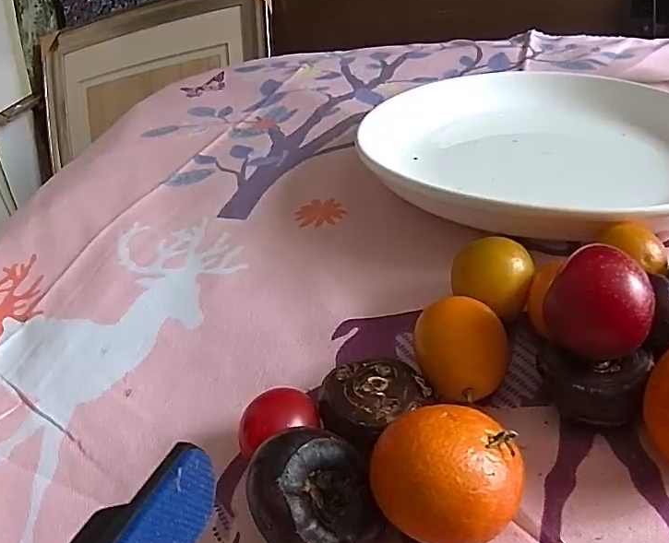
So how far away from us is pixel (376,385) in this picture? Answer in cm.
19.5cm
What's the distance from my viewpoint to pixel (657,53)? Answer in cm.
55.8cm
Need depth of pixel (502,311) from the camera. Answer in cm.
22.5cm
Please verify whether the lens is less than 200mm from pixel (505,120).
no
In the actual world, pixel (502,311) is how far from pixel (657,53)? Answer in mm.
532mm
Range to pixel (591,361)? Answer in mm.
184mm
